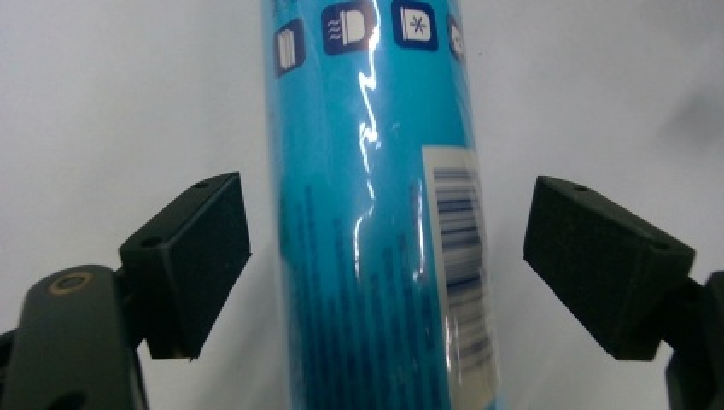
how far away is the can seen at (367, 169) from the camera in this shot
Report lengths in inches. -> 3.2 inches.
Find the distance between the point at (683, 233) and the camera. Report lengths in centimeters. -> 14.4 centimeters.
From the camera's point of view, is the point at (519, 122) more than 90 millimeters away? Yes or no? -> Yes.
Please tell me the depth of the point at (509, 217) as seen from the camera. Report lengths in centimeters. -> 14.1 centimeters.
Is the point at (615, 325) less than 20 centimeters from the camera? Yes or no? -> Yes.
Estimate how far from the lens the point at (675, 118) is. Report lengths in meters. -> 0.148 meters.
